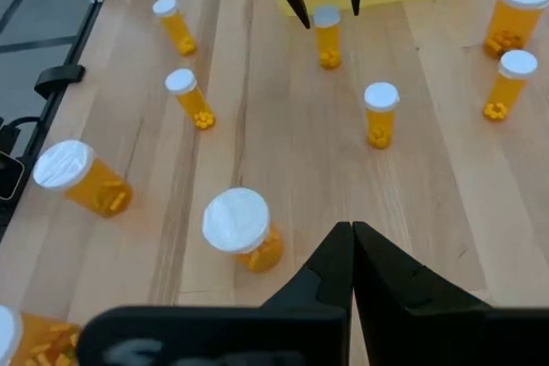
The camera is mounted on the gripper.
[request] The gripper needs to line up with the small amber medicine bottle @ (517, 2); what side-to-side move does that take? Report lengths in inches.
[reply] Around 6.4 in right.
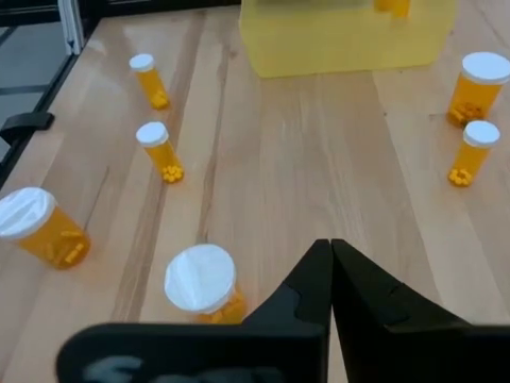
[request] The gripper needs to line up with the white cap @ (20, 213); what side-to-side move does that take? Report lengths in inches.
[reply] Around 8.6 in left.
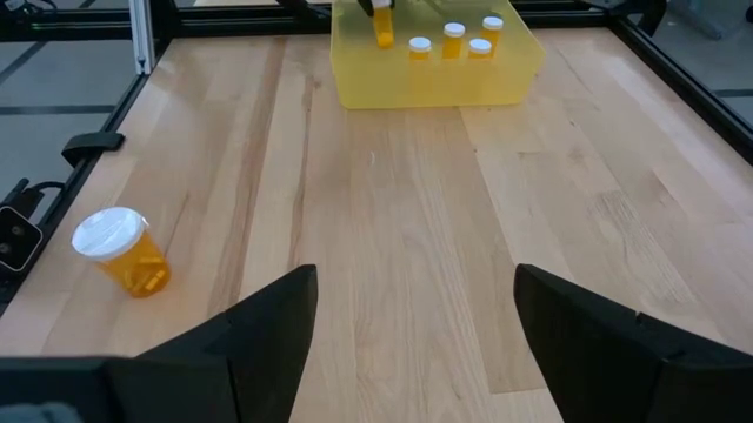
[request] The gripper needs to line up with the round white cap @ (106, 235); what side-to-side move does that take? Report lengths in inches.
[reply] Around 8.1 in left.
